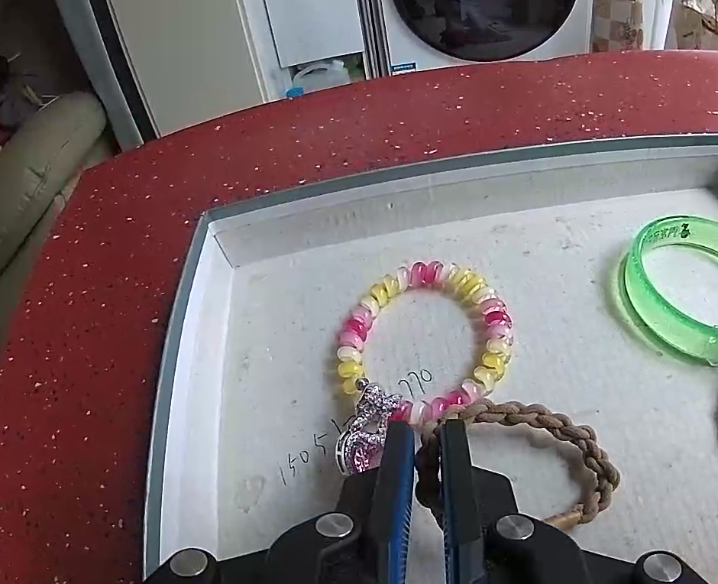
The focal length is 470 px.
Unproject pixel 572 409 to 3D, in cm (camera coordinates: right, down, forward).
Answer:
(7.1, 4.0, 14.4)

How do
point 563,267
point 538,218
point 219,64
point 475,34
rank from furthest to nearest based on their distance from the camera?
point 475,34
point 219,64
point 538,218
point 563,267

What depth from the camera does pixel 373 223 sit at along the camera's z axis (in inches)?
8.54

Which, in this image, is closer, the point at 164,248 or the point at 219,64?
the point at 164,248

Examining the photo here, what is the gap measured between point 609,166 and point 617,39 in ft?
4.288

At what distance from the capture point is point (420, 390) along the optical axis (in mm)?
161

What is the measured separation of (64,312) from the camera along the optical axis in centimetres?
24.8

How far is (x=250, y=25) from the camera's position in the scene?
0.830 metres

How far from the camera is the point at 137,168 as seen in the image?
0.350m

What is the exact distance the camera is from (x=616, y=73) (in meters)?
0.321

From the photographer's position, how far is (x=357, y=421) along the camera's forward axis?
14.4 cm

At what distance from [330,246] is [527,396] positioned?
0.116 meters

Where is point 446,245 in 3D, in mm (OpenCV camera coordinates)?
(39, -21, 208)

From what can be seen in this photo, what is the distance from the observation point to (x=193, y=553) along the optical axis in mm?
71

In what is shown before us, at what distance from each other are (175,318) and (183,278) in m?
0.020

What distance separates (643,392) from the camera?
0.463 feet

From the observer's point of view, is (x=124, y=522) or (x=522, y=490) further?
(x=124, y=522)

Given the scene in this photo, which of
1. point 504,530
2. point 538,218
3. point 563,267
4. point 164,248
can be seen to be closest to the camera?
point 504,530

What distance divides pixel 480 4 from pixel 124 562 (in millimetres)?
1263

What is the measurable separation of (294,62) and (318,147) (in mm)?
1020

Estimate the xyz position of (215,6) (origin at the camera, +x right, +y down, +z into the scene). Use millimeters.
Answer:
(-293, -541, 756)

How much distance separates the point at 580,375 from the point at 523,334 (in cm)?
2.7

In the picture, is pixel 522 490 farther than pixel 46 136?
No
